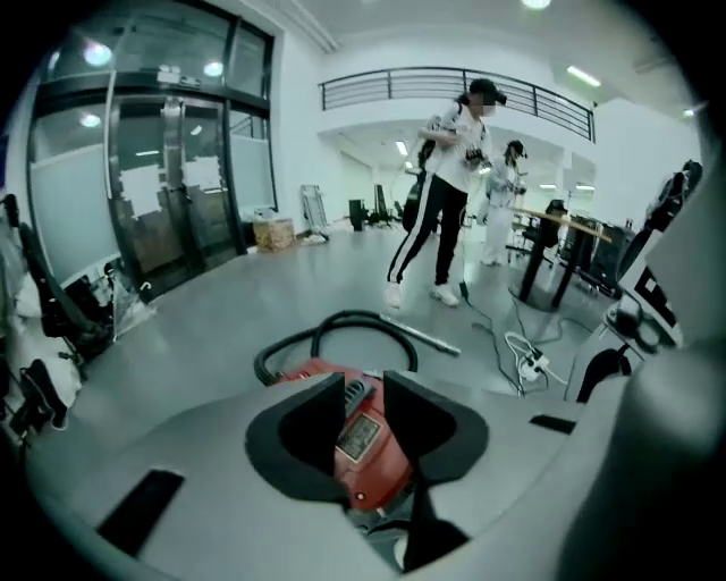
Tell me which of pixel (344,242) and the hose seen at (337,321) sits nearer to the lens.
the hose seen at (337,321)
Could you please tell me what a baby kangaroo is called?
A joey.
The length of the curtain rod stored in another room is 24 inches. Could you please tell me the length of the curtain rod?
The curtain rod is 24 inches long.
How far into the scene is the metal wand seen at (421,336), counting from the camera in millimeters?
~928 millimetres
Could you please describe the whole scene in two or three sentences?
This is a wide, fisheye view of a bright indoor space with a smooth grey floor, glass double doors on the left and a railed upper level at the back. Two people in caps stand near a wooden-topped table, and cables and a white power strip lie on the floor. In the foreground, a red device with a black hose sits just beyond the dark jaws of a gripper.
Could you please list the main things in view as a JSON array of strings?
["gripper jaws", "red device", "black hose", "metal tube", "people", "table", "glass double doors", "cables", "white power strip", "cardboard box", "railing"]
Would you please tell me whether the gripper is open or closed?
The gripper is open, with a gap between its jaws.
